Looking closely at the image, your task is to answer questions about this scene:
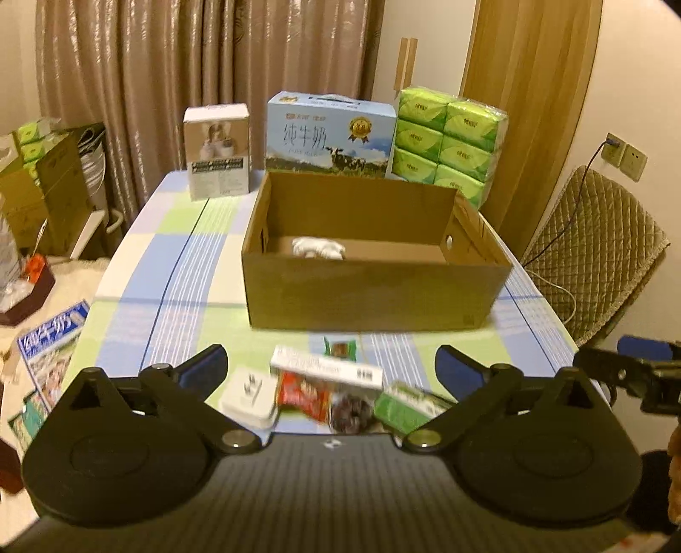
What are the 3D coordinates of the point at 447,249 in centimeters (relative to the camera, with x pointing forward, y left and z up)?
(57.1, -21.7, 3.9)

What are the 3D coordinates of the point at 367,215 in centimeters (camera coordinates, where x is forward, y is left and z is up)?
(55.5, -6.2, 9.7)

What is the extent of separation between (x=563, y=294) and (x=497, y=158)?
519 mm

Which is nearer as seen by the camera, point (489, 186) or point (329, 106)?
point (329, 106)

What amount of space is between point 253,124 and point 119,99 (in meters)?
0.725

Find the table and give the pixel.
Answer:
(141, 272)

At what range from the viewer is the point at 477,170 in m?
0.679

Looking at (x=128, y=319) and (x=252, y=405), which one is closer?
(x=252, y=405)

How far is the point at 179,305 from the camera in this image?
1.413ft

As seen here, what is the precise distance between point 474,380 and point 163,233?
598 mm

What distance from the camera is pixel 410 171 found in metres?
0.809

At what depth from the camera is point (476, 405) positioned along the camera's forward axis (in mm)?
71

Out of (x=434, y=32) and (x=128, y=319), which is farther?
(x=434, y=32)

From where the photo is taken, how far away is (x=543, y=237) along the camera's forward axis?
0.932 metres

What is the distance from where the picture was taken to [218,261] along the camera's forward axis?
51.2 centimetres

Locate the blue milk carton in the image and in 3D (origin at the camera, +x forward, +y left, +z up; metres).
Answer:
(328, 136), at (0.642, 0.008, 0.287)

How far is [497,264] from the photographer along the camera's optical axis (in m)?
0.364

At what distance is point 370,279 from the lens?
36.3 cm

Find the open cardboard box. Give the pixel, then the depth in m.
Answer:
[375,294], 0.380 m

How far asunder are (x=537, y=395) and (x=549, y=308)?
1.847 ft
